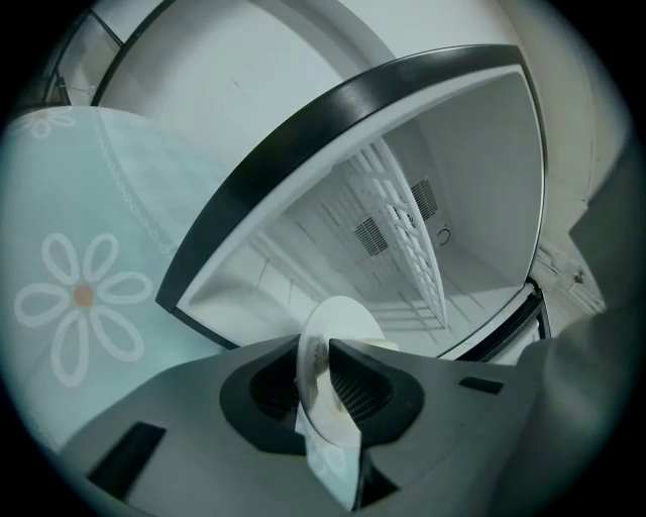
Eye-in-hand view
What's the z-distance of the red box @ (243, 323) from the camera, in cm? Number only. not in this picture
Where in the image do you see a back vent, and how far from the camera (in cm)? (372, 236), 31.4 cm
